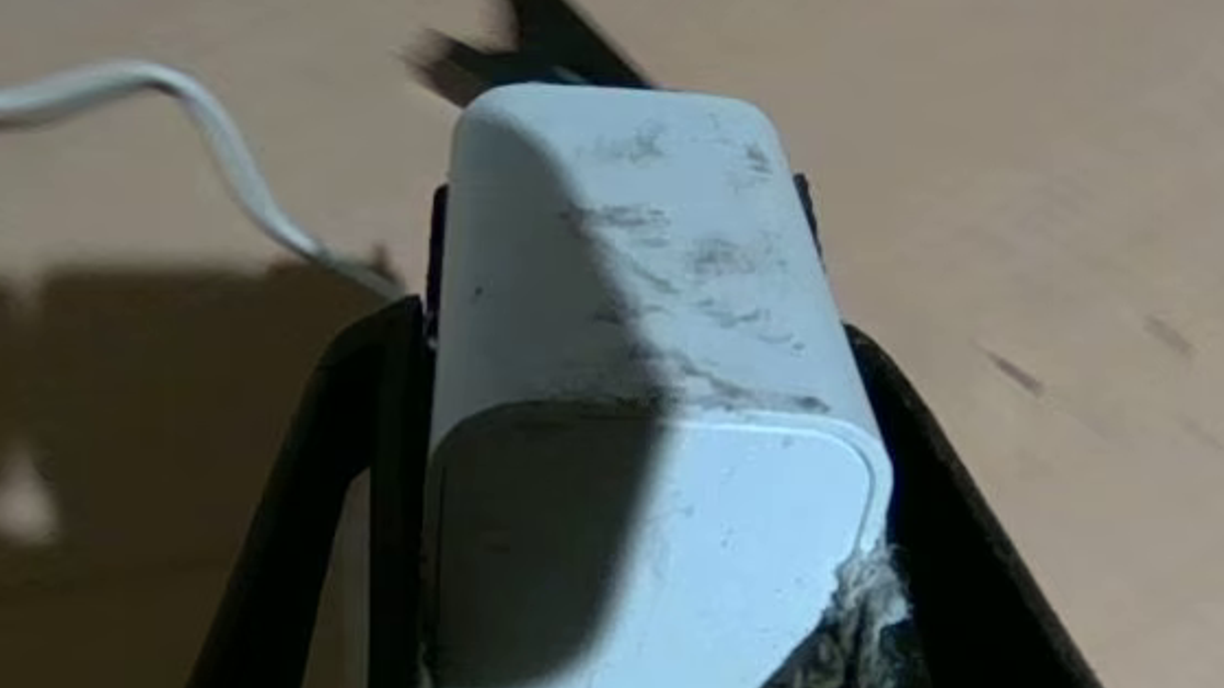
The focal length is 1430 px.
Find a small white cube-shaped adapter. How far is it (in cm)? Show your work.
Pixel: (655, 448)
Endpoints: (429, 505), (880, 528)
Span in the image = sqrt((880 - 429)^2 + (528 - 505)^2) = 452 px
True span: about 3.0 cm
Distance from the camera = focal length * true span / span in the image = 1430 * 3.0 / 452 = 9.5 cm
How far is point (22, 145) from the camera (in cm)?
32.2
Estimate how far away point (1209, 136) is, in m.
0.333
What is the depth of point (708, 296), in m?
0.099
